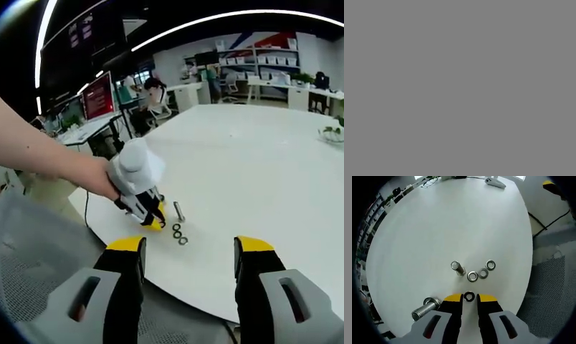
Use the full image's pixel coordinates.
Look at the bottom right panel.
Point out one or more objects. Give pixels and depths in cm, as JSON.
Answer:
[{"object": "stud", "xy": [456, 267], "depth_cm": 7.5}, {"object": "washer", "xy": [469, 297], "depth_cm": 12.5}]

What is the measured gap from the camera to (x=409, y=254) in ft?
0.474

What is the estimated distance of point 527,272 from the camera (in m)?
0.134

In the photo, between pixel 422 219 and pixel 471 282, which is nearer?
pixel 471 282

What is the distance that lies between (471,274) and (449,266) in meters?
0.044

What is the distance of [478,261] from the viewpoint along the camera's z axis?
14.1cm

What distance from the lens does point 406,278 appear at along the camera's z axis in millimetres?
130

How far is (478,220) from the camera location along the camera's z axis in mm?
166

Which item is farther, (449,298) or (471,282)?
(471,282)

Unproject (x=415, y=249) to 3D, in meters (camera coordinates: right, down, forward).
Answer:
(-0.130, -0.031, 0.148)

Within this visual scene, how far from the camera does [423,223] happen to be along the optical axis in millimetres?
168

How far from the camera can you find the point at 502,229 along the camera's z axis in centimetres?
16.1

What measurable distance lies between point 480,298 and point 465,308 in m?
0.054

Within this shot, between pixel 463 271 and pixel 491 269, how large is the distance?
54 mm

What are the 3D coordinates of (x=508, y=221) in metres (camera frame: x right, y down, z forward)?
(0.117, -0.117, 0.169)

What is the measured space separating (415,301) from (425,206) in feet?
1.050

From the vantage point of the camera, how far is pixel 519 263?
0.458ft

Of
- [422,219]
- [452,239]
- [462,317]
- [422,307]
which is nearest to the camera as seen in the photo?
[422,307]
